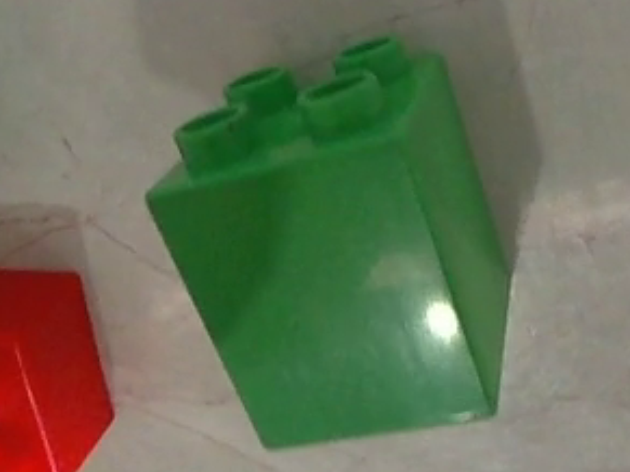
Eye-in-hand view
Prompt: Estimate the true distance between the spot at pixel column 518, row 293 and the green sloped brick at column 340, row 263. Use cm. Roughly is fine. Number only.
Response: 4

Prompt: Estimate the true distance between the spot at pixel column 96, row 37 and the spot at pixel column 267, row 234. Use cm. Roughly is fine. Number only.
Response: 5

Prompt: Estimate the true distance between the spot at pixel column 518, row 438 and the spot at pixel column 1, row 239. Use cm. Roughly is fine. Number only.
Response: 9

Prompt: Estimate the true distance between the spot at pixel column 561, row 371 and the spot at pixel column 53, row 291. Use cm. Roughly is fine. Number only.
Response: 8

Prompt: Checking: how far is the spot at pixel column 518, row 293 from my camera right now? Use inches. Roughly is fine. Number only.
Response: 5

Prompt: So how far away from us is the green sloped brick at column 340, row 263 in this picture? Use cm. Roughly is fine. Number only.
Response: 10

